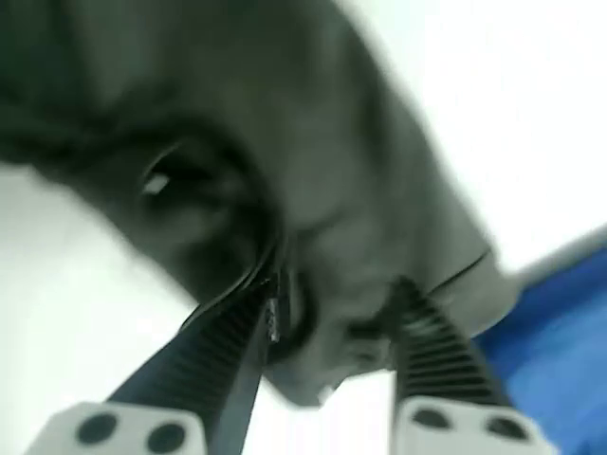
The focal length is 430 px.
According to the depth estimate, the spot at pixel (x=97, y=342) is 191 millimetres from the camera.
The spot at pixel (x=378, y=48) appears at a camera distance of 155 millimetres.
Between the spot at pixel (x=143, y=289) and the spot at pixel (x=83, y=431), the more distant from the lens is the spot at pixel (x=143, y=289).
